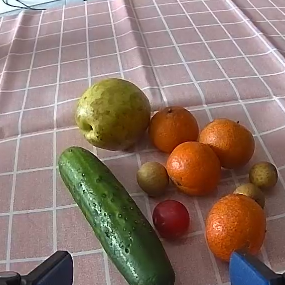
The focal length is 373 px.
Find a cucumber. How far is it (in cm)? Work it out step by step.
Location: (115, 222)
Endpoints: (96, 236), (140, 209)
Size in pixels = sqrt((140 - 96)**2 + (236 - 209)**2) = 52 px
True size ~ 3.6 cm
Distance = focal length * true size / size in pixels = 373 * 3.6 / 52 = 25.8 cm
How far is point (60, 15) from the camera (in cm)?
56.6
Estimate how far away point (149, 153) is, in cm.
33.7
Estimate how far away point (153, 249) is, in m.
0.24
